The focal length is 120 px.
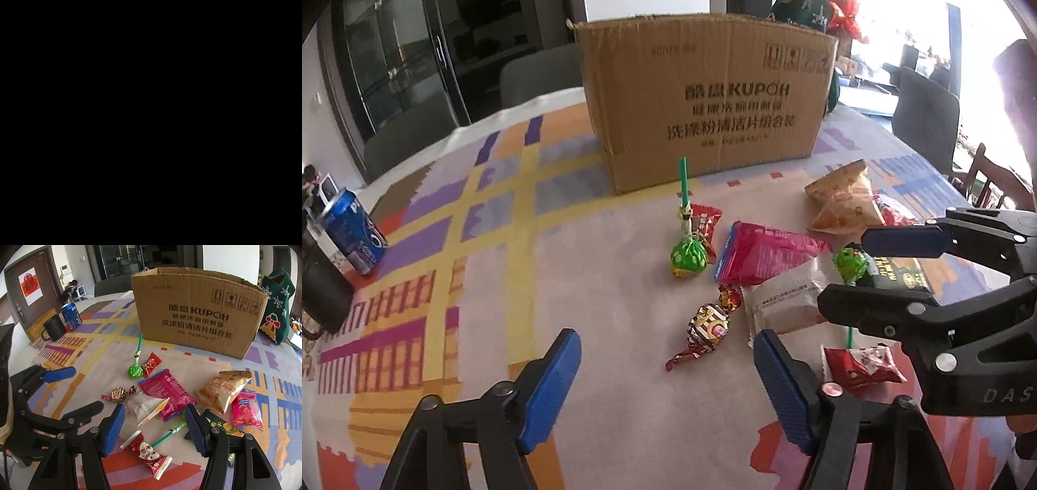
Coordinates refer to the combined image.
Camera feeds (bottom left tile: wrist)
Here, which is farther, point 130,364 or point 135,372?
point 130,364

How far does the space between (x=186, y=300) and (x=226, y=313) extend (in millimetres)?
68

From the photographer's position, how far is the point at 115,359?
0.257 metres

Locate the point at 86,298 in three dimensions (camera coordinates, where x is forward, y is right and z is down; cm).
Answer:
(158.1, -105.7, -113.7)

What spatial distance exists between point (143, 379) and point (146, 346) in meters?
0.092

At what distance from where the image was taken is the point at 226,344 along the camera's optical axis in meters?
0.201

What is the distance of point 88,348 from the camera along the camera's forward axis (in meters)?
0.305

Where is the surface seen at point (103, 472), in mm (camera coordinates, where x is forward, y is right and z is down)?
(41, -25, 52)

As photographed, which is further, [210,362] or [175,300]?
[210,362]

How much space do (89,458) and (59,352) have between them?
40.8cm

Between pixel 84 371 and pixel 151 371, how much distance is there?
0.154 meters

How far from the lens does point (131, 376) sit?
205 mm

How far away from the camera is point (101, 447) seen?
6.0 centimetres

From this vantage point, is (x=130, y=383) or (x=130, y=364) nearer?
(x=130, y=383)

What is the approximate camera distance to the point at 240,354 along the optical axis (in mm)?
200

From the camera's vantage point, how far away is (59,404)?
0.652ft

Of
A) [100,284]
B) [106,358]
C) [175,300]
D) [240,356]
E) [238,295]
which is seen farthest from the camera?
[100,284]

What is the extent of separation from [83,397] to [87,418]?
11.0 cm

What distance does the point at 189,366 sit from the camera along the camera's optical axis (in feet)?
0.718

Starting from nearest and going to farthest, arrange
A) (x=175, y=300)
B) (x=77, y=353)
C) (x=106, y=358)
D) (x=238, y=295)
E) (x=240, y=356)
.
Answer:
(x=238, y=295) < (x=175, y=300) < (x=240, y=356) < (x=106, y=358) < (x=77, y=353)

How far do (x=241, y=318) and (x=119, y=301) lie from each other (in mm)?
561

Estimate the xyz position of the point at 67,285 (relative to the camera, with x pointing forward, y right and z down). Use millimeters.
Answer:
(1435, -1503, -1488)

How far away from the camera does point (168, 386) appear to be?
18.0cm
